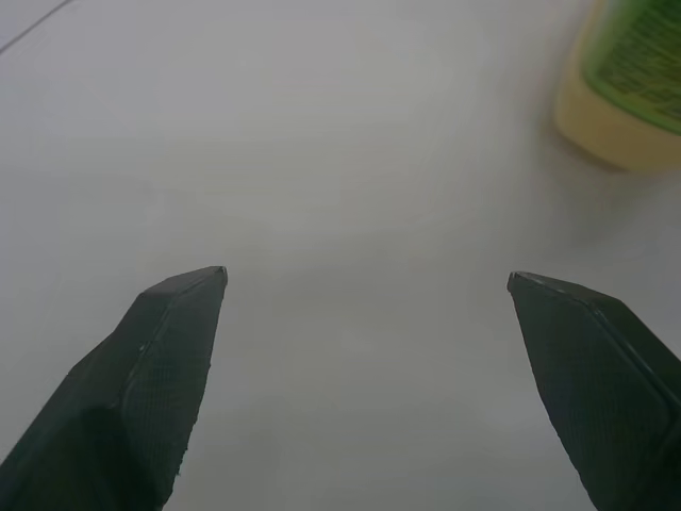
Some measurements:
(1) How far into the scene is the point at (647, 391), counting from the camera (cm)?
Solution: About 5.9cm from the camera.
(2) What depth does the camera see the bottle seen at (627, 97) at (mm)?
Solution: It's 131mm away.
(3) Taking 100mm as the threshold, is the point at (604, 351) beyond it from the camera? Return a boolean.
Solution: false
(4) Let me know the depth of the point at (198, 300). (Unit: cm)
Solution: 8.2cm, roughly.
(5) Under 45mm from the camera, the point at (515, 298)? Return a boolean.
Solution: false
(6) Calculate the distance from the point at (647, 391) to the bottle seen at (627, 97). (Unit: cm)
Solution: Somewhere around 11.1cm.
